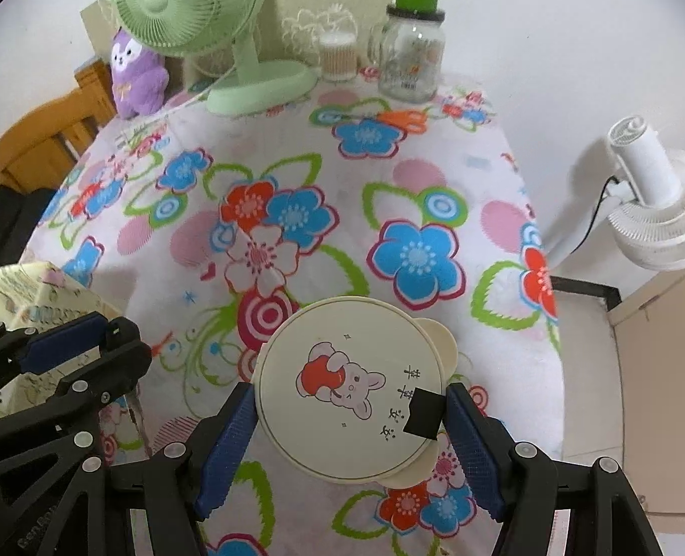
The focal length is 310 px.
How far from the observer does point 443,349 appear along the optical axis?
116mm

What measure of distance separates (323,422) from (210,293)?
0.17m

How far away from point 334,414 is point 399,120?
355 millimetres

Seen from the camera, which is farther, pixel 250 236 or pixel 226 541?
pixel 250 236

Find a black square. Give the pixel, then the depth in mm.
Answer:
(424,412), 104 mm

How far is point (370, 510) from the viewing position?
0.513 ft

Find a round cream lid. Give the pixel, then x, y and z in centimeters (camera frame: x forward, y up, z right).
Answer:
[348,386], at (11.0, -4.0, 0.2)

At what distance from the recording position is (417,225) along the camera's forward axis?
26.3 centimetres

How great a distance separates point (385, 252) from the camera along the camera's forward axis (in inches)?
9.81

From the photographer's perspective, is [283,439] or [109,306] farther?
[109,306]

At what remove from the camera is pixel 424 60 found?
12.17 inches

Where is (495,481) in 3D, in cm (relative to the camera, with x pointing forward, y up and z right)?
(5.9, -5.1, 3.9)

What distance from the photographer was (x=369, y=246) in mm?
253

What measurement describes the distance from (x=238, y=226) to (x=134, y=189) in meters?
0.19

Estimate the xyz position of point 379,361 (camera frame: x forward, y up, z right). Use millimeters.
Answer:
(113, -31, 14)

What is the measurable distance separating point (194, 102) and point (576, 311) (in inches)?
53.90

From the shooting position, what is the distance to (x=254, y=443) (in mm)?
180

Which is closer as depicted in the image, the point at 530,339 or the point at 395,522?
the point at 395,522

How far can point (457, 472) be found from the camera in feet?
0.54
